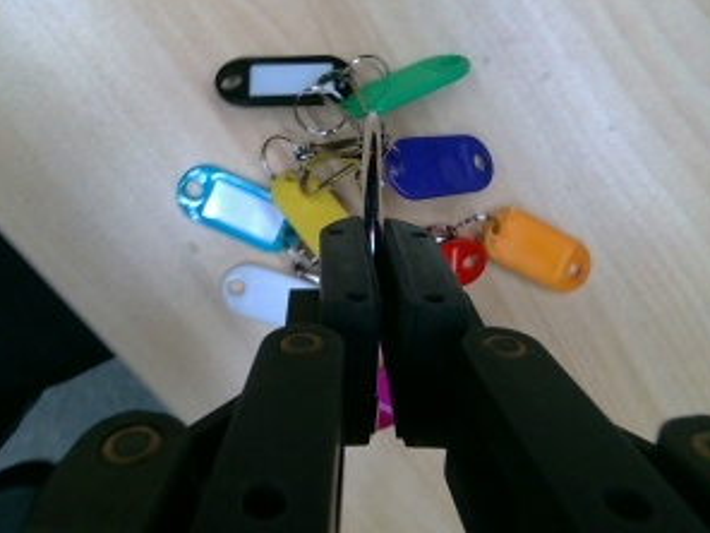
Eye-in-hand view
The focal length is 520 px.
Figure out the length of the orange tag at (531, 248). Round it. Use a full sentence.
In real life, the orange tag at (531, 248) is about 4 cm long.
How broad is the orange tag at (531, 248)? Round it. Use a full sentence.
A gripper closing on the orange tag at (531, 248) needs an opening of about 2 cm.
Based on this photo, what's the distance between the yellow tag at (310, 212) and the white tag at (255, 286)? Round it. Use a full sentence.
The vector from the yellow tag at (310, 212) to the white tag at (255, 286) has a length of 4 cm.
